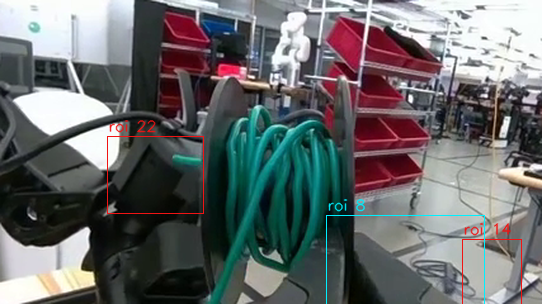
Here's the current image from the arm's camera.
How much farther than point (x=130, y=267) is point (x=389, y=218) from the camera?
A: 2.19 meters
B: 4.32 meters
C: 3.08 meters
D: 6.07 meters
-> C
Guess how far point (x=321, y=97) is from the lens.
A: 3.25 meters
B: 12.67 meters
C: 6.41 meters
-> A
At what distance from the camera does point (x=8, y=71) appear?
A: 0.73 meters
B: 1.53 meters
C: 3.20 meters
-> C
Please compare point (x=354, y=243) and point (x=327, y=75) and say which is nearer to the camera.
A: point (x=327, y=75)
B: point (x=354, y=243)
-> B
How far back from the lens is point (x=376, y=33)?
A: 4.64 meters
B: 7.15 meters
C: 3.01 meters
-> C
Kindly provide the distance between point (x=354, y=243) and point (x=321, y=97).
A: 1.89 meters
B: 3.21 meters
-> B
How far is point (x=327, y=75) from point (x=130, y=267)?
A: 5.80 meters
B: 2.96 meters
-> B
